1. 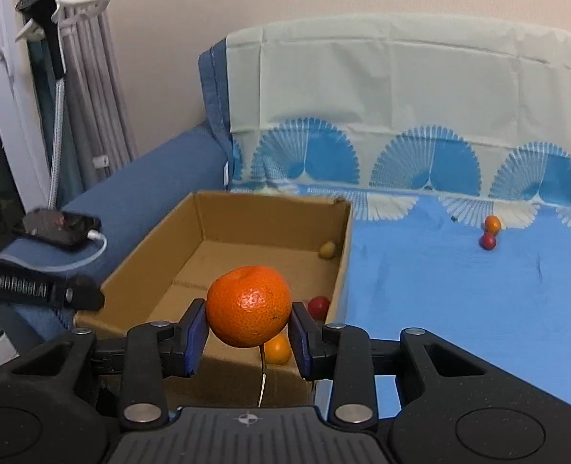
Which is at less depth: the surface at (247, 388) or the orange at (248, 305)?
the orange at (248, 305)
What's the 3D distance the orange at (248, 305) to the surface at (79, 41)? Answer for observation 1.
112.1 cm
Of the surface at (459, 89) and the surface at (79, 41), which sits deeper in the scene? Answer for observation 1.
the surface at (79, 41)
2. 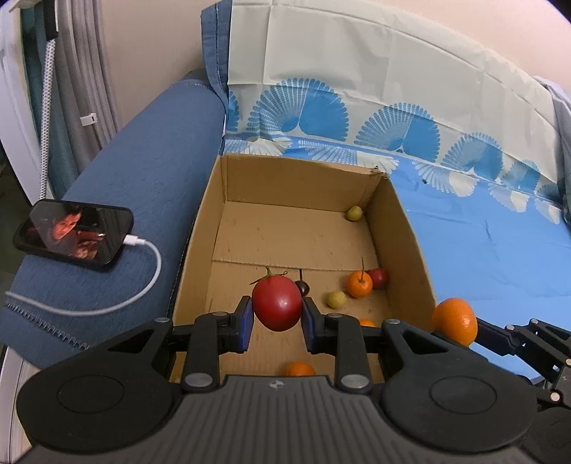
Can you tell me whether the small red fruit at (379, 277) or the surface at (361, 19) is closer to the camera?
the small red fruit at (379, 277)
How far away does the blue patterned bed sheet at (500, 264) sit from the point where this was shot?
46.5 cm
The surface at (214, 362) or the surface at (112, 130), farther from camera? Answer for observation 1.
the surface at (112, 130)
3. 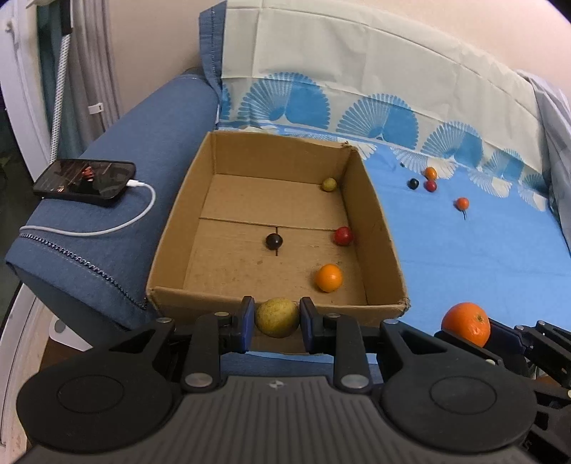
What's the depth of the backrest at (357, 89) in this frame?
64.4 cm
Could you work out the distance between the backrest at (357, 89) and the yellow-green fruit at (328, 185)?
36.3 cm
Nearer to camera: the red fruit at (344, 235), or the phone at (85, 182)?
the phone
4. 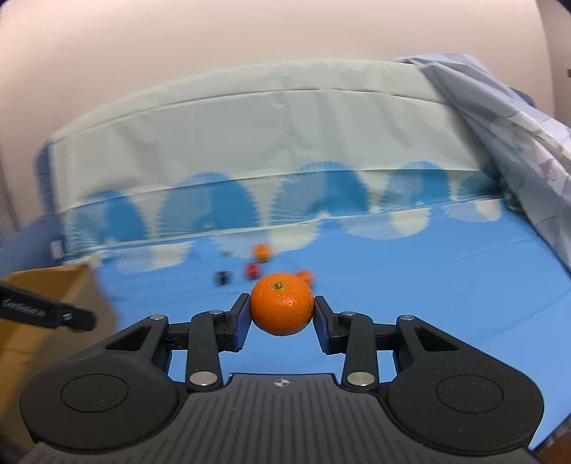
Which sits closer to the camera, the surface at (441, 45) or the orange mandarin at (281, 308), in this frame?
the orange mandarin at (281, 308)
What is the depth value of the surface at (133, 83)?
63.2 cm
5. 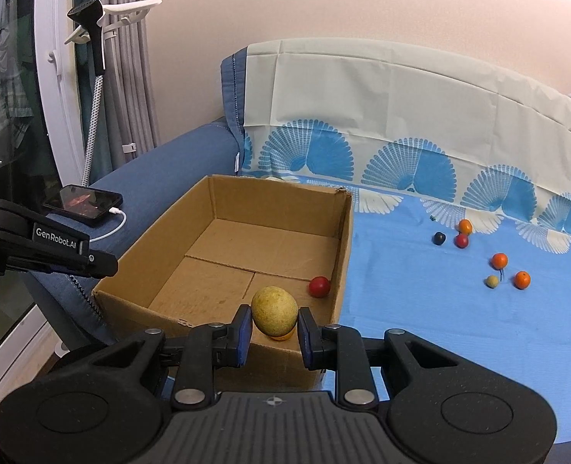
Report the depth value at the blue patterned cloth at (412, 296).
45.6 cm
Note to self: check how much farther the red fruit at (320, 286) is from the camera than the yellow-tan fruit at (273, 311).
29.2 cm
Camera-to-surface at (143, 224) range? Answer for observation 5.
43.1 cm
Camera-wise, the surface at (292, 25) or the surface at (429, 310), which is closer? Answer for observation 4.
the surface at (429, 310)
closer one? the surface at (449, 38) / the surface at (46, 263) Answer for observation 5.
the surface at (46, 263)
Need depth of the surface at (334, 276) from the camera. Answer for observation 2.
39.5 cm
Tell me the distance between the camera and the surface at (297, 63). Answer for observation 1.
77.3 cm
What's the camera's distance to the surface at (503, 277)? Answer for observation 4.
38.5 cm
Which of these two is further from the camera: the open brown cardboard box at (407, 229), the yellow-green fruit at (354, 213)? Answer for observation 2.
the yellow-green fruit
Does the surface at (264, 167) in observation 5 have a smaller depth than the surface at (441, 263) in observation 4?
no
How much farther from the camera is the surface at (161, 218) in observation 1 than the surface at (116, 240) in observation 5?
22.6 cm
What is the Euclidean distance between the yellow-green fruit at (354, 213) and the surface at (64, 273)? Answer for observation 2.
44.3 cm
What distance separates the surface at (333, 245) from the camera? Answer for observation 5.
53.1 cm
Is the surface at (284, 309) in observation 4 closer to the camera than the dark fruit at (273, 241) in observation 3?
yes
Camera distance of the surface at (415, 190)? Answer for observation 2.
59.3 cm
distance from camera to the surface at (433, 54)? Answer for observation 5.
58.8 cm
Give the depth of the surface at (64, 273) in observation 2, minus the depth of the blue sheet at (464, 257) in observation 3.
-28.3 cm
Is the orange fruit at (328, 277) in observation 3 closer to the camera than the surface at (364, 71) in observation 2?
yes
